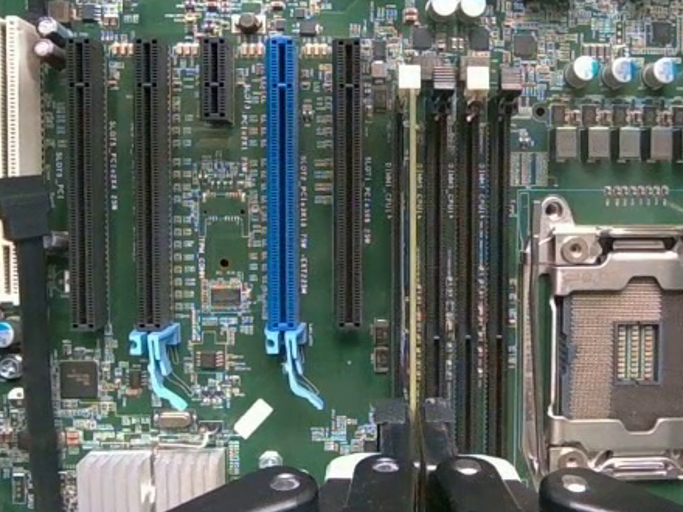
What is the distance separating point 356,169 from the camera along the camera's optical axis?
0.194m

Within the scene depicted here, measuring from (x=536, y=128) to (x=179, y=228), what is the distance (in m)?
0.121

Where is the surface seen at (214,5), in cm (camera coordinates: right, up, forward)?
(-4.0, 8.0, 19.3)

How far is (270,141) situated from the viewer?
18.9cm

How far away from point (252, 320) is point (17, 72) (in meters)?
0.103

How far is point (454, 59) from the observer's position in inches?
7.62

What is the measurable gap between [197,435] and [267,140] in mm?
99

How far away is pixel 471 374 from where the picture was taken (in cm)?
20.0

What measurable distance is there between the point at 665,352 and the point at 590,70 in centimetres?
9.7

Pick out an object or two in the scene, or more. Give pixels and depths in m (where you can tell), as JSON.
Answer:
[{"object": "motherboard", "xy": [238, 118], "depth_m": 0.197}, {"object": "processor socket", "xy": [638, 345], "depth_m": 0.199}, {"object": "ram", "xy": [412, 244]}]

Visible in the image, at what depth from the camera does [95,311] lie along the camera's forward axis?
19.5 cm

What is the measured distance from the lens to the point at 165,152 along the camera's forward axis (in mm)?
195

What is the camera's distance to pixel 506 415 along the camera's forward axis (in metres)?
0.202

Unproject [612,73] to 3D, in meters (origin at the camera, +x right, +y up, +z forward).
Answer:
(0.087, 0.058, 0.187)

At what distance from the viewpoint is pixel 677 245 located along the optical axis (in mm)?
195
